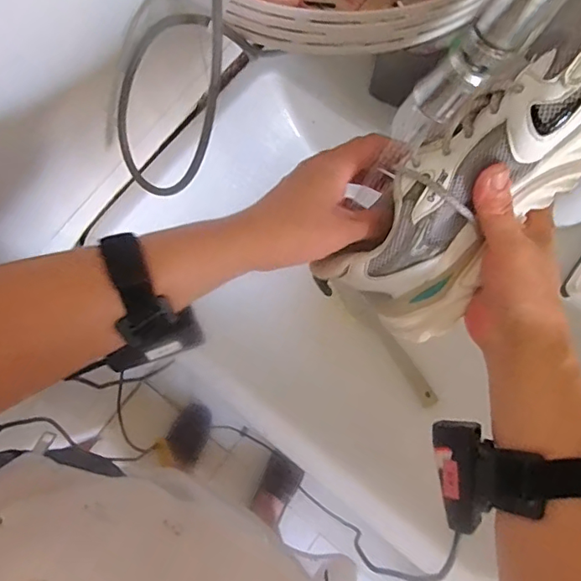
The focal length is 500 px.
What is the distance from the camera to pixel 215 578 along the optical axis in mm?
328

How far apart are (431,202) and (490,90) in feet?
0.25

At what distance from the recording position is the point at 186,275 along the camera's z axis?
0.32 m

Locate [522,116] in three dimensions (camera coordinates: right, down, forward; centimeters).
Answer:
(13.6, -10.2, 29.5)

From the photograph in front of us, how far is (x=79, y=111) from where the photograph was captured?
1.353 ft

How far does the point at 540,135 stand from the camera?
0.973 feet

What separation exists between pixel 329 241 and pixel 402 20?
202mm

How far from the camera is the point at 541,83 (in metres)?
0.29

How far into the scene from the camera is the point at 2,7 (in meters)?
0.29

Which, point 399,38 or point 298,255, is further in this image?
point 399,38

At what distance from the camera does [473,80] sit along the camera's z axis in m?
0.26

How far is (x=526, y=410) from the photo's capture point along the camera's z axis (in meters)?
0.32

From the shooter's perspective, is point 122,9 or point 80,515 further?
point 122,9

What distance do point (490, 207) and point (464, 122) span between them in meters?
0.06

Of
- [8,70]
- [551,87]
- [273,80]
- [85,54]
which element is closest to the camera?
[551,87]

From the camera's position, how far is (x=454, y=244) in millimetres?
353

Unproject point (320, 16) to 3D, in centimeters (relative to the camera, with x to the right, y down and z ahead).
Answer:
(2.4, -21.6, 39.0)

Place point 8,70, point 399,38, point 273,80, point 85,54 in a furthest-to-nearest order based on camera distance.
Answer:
point 273,80, point 399,38, point 85,54, point 8,70

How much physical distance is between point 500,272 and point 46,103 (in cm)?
35.3

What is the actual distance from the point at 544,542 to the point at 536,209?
0.679ft

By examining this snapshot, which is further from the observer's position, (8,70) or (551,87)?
(8,70)

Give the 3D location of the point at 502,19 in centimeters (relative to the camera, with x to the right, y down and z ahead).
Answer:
(9.8, -12.5, 23.1)

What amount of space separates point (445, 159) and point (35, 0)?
0.28 metres
